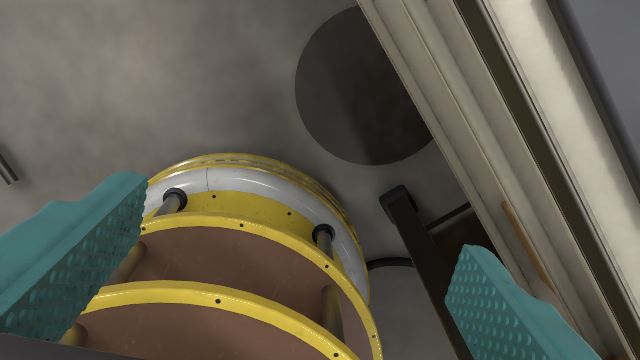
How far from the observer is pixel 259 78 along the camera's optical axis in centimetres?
116.3

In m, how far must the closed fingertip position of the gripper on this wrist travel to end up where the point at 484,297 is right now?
0.063

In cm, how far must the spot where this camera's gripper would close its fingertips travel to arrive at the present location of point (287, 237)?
61.8

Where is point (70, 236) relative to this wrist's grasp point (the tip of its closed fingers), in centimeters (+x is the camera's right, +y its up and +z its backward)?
(-5.2, 0.8, 6.2)

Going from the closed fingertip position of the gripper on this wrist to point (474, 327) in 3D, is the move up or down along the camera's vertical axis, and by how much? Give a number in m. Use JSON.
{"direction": "down", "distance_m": 0.024}

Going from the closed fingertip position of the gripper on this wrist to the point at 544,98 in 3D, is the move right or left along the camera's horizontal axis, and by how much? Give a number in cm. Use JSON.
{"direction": "right", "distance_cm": 15.8}

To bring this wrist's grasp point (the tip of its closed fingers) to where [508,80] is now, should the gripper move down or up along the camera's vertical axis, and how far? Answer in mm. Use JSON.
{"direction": "up", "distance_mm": 82}

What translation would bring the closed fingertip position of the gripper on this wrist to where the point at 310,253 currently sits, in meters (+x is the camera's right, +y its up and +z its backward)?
(-0.009, -0.091, -0.621)

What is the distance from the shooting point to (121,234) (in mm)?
156

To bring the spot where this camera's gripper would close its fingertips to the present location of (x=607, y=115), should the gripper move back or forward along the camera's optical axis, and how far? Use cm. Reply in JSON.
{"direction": "forward", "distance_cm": 15.8}

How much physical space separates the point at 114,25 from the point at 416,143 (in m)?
0.711

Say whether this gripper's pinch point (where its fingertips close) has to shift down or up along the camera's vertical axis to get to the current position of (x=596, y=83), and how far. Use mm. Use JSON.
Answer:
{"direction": "up", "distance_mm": 83}

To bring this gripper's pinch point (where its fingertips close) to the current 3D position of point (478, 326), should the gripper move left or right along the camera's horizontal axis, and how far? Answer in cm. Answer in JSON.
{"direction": "right", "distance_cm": 5.4}

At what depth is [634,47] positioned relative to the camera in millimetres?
326

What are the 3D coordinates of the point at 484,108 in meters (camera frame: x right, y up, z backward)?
(0.162, 0.070, -0.518)

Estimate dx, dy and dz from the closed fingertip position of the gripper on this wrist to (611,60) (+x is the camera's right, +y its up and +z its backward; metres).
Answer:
(0.188, 0.096, -0.143)

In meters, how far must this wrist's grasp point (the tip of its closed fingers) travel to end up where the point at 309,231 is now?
0.872

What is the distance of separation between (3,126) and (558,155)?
47.71 inches

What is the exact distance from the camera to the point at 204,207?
40.61 inches

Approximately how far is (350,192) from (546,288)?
484 mm
